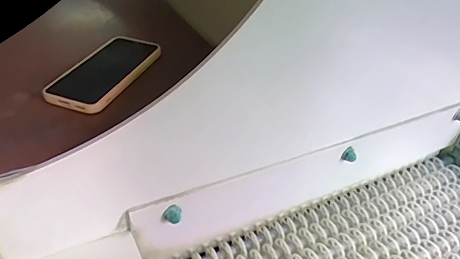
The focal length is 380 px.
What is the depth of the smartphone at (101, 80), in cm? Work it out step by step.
Edge pixels: (62, 107), (151, 42)
Real span across the line of sight ≈ 14.2 cm
Apparent span = √((151 - 62)² + (107 - 42)²) = 110 px
Depth = focal length × real span / apparent span = 380 × 14.2 / 110 = 49.1 cm
